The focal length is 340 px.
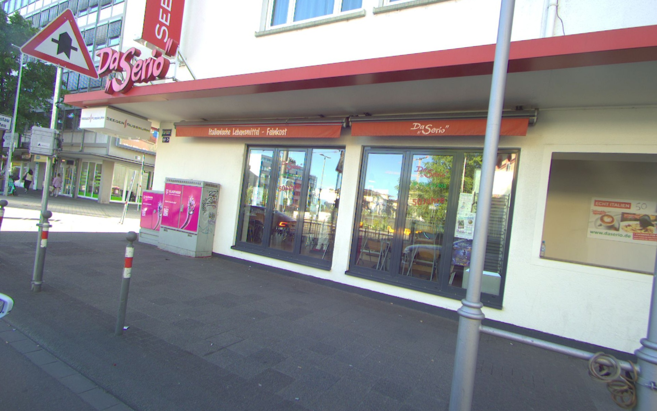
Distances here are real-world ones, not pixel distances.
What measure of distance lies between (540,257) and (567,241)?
6.92 feet

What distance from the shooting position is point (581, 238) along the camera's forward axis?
250 inches

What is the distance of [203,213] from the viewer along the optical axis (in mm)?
7838

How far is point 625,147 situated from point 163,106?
8.66 m

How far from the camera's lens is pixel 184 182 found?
807 centimetres

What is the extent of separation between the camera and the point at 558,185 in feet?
21.6

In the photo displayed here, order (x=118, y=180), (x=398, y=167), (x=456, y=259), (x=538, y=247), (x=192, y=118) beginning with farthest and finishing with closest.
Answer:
1. (x=118, y=180)
2. (x=398, y=167)
3. (x=192, y=118)
4. (x=456, y=259)
5. (x=538, y=247)

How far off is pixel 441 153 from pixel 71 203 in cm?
2432

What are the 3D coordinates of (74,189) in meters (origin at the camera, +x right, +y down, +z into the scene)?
(-19.68, -1.83, 25.99)

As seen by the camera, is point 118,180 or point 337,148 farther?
point 118,180

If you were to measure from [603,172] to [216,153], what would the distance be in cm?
820

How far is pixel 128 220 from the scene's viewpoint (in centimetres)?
1654

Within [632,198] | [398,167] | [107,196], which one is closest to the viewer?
[632,198]

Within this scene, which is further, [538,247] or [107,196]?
[107,196]

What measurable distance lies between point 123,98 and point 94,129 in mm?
2091

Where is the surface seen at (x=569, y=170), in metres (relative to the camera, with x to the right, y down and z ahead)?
(4.62, -0.82, 6.50)

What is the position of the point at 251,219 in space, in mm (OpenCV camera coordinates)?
(-2128, 121, 9185)

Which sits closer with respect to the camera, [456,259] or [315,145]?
[456,259]

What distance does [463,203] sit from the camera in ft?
18.4

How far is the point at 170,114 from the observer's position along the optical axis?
8.49 meters

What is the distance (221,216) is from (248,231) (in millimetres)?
725

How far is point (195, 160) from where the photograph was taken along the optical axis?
877 cm

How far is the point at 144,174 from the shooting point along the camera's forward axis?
30.6 m
